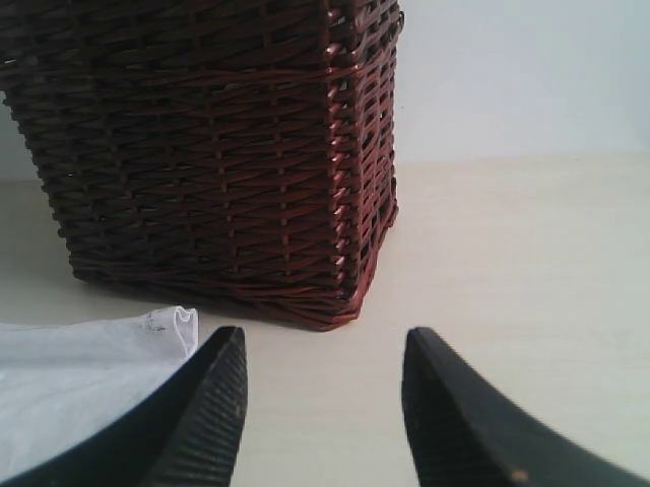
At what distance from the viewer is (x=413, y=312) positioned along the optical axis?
0.420 meters

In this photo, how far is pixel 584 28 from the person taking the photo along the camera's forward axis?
596 mm

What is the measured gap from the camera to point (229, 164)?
0.360m

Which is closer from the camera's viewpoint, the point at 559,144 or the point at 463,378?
the point at 463,378

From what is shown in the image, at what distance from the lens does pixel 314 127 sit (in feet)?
1.083

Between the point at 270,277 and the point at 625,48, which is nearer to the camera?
the point at 270,277

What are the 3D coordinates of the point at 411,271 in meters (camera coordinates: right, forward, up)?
(0.083, 0.472, -0.045)

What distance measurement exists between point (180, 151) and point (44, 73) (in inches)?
4.52

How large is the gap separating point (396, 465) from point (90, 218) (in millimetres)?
315

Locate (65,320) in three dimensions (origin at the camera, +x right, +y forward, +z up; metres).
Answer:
(-0.222, 0.435, -0.083)

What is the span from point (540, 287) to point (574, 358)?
0.277 feet

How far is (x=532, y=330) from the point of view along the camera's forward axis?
0.395 m

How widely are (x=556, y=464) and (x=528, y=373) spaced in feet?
1.058

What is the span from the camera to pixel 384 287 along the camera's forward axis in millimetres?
452

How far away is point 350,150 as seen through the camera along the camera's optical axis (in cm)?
34.5

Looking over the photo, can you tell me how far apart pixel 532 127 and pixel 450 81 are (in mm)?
128

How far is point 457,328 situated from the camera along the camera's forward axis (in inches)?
15.82

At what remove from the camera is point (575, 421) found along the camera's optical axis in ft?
1.056

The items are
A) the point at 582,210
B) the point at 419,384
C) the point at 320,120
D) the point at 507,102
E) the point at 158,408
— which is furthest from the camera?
the point at 507,102

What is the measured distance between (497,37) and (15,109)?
514mm

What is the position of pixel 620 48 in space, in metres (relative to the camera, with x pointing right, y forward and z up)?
(0.356, 0.606, 0.210)

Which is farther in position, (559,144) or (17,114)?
(559,144)

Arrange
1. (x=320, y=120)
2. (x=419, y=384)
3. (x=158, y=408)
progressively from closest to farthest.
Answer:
(x=158, y=408) < (x=419, y=384) < (x=320, y=120)
